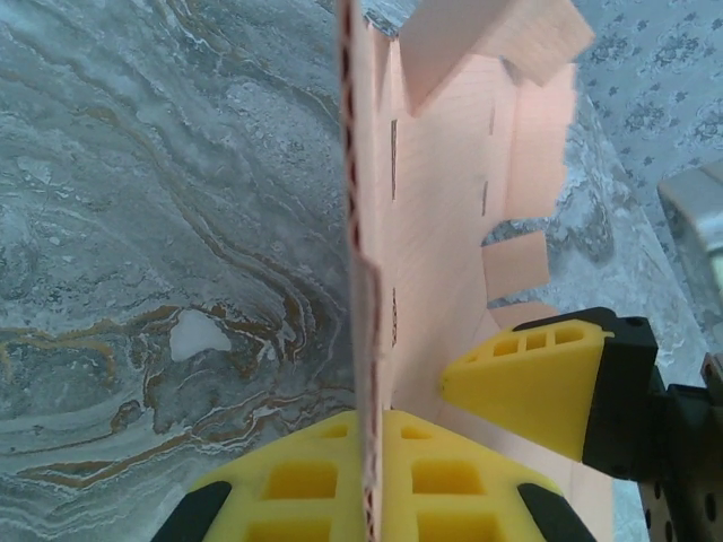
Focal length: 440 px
> Estimate how far from the lens the spot at (x=266, y=256) is. A rough figure will do. Use a full sentence.
Looking through the camera, the spot at (x=266, y=256) is about 19 cm away.
> How far is it from the spot at (x=89, y=282) over to the spot at (x=58, y=273)? A rough figure will do. Use a full sentence.
The real-world distance between the spot at (x=89, y=282) and the spot at (x=58, y=273) is approximately 1 cm.
> How far away from the viewer does the spot at (x=18, y=294) sit? A rough figure will do. Use a full sentence.
The photo places the spot at (x=18, y=294) at a depth of 13 cm.
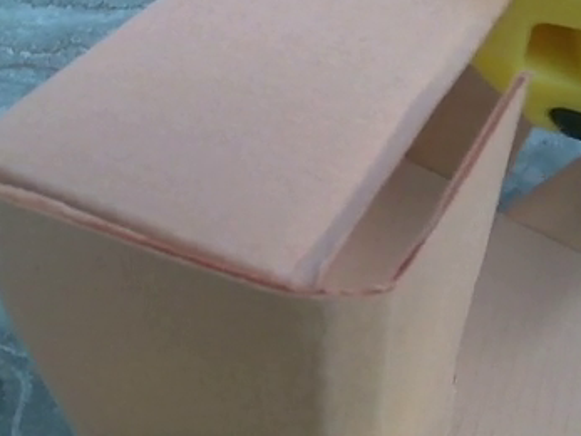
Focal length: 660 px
> Estimate how far from the lens the spot at (x=565, y=2) is. A rough figure will do. Use a full sentence.
Looking through the camera, the spot at (x=565, y=2) is about 9 cm away.
> How far is it from the spot at (x=350, y=47) over to the spot at (x=518, y=280)? A rough figure will do. Use a full sentence.
The real-world distance between the spot at (x=350, y=47) and the spot at (x=518, y=280) is approximately 15 cm.
> How far away from the viewer does the spot at (x=494, y=341) sit? A rough figure will do. Use a full sentence.
The photo places the spot at (x=494, y=341) at a depth of 19 cm.
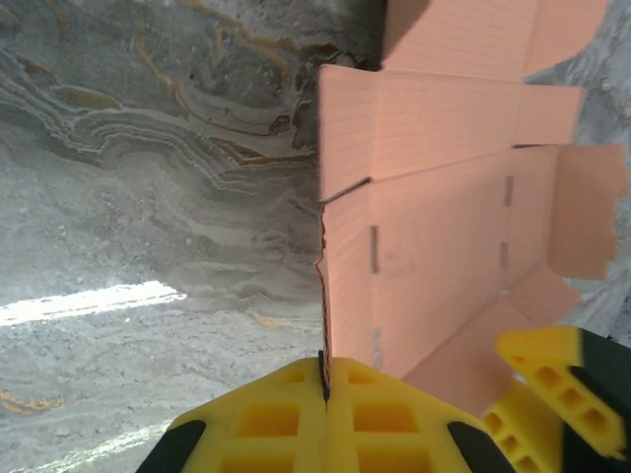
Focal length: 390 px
> Estimate how far from the lens the spot at (x=413, y=405) is. A rough figure will do. Use a full sentence.
Looking through the camera, the spot at (x=413, y=405) is about 7 cm away.
> How far is it from the spot at (x=447, y=416) over to the spot at (x=224, y=387)? A rough figure will do. Use a full sentence.
The real-world distance between the spot at (x=447, y=416) and the spot at (x=224, y=387) is approximately 14 cm.
> How far away from the viewer does the spot at (x=447, y=416) sit? A rough figure will do. Use a full sentence.
The photo places the spot at (x=447, y=416) at a depth of 6 cm.
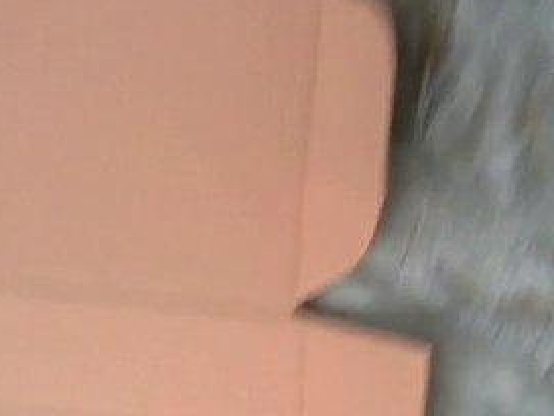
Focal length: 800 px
> Estimate how far from the lens the spot at (x=538, y=96) is. A rough figure will do. Use a full sentence.
Looking through the camera, the spot at (x=538, y=96) is about 20 cm away.
> How far is it from the spot at (x=33, y=173) over to the spot at (x=268, y=404)? A rough figure will do. Use a full sentence.
The real-world distance between the spot at (x=33, y=173) and the spot at (x=268, y=404) is approximately 11 cm.
> How far away from the viewer does the spot at (x=272, y=246) sit? A rough figure will do. Use a full sentence.
The photo places the spot at (x=272, y=246) at a depth of 24 cm.
